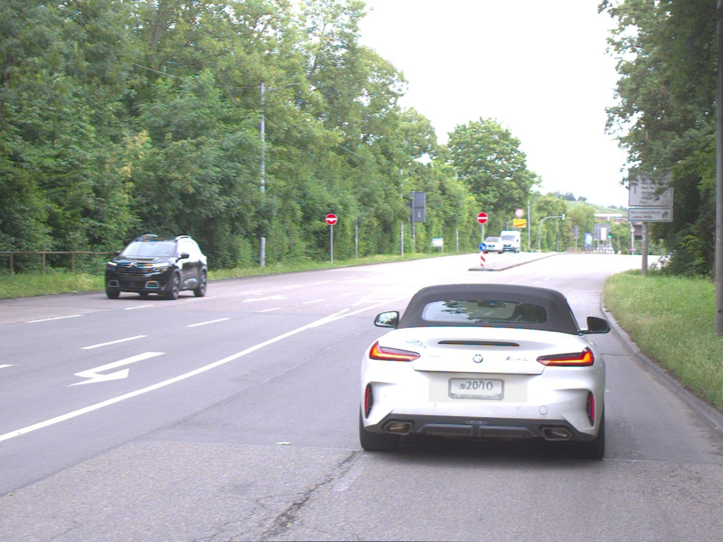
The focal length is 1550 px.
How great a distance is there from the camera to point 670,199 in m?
66.7

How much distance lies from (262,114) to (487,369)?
4879cm

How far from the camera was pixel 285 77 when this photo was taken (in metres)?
71.1

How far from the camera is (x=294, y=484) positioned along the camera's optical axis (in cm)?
1039

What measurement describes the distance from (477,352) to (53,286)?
3051cm

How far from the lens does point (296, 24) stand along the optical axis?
7425 cm

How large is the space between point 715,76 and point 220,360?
31.3ft

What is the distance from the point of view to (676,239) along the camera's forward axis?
72.7 m

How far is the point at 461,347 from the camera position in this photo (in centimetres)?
1077

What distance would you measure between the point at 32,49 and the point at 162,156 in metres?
17.0

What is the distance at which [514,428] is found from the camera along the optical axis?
1061 cm

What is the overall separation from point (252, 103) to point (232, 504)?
56.8 metres

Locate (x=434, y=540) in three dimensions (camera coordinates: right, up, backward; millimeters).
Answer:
(396, -1455, -8428)

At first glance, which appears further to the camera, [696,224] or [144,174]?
[696,224]

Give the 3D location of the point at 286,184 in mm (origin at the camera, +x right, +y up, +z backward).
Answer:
(-3460, 3966, -71085)

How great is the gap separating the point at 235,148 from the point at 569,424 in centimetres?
4835

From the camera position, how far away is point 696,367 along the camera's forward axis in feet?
61.7

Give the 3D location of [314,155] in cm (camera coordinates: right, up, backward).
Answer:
(-223, 546, -7351)

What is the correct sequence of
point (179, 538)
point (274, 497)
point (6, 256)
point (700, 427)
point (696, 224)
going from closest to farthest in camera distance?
point (179, 538)
point (274, 497)
point (700, 427)
point (6, 256)
point (696, 224)

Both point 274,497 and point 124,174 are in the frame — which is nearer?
point 274,497

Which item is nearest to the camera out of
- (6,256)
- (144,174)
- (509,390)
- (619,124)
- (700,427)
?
(509,390)

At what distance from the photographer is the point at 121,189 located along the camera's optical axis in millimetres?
49317
